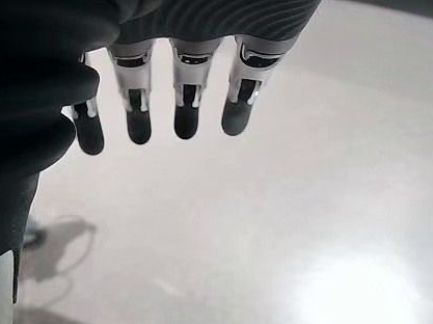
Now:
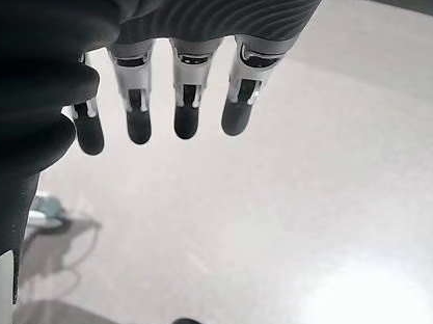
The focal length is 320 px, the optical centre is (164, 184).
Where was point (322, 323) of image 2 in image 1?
[301, 320]
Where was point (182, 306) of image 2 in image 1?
[163, 313]
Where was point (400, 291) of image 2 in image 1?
[375, 284]
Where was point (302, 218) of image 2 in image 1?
[277, 217]
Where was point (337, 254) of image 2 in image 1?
[313, 251]
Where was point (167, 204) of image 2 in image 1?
[143, 210]
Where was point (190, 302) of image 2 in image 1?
[171, 308]
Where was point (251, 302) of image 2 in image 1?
[231, 304]
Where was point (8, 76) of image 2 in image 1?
on the gripper
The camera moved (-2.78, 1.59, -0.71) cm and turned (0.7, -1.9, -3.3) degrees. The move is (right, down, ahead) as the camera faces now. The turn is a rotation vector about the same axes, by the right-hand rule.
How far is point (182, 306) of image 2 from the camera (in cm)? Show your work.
Same point in image 1: (163, 313)
Lens distortion: small
Without the rotation = (163, 313) rotated by (-0.7, 1.9, 3.3) degrees = (166, 318)
Disparity in x = 166 - 182 = -16 px
Pixels from centre = 166 - 164 = 2 px
Depth = (focal length × move right - pixels from centre × move ahead) / disparity = (320 × (-2.78) - 2 × (-0.71)) / (-16) = (-889.6 - (-1.42)) / (-16) = -888.18 / (-16) = 55.5 cm
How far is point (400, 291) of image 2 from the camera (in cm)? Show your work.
Same point in image 1: (375, 284)
Lens distortion: small
Without the rotation = (375, 284) rotated by (-0.7, 1.9, 3.3) degrees = (385, 303)
Disparity in x = 385 - 400 = -15 px
Pixels from centre = 385 - 164 = 221 px
Depth = (focal length × move right - pixels from centre × move ahead) / disparity = (320 × (-2.78) - 221 × (-0.71)) / (-15) = (-889.6 - (-156.91)) / (-15) = -732.69 / (-15) = 48.8 cm
